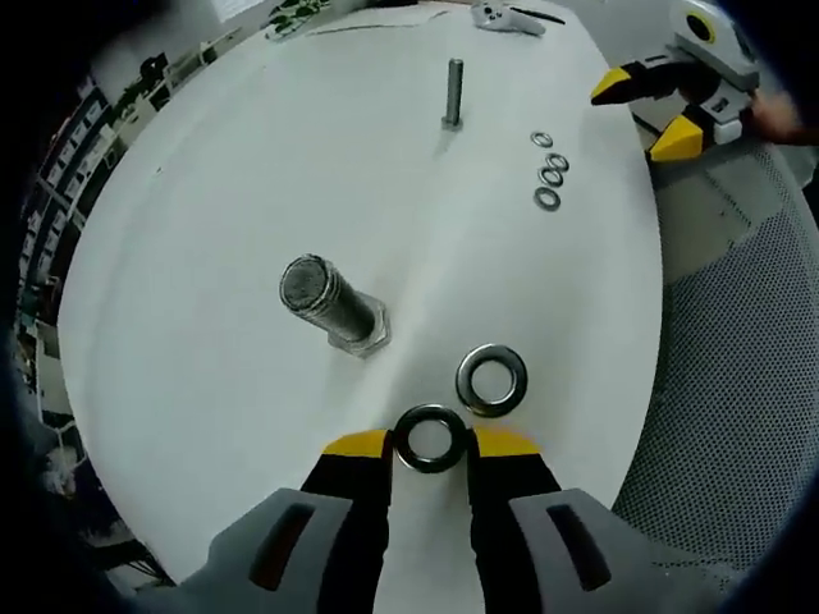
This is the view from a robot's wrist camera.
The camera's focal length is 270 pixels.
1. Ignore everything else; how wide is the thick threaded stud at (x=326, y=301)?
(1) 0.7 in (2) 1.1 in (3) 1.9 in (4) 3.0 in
1
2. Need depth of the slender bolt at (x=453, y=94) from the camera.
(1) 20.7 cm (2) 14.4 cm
2
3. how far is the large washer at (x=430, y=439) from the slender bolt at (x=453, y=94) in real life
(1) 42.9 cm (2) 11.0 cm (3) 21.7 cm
3
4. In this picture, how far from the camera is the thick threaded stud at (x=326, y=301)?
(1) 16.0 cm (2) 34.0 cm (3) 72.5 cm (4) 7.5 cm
4
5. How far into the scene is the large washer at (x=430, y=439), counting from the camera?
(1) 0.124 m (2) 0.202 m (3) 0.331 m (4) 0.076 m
1
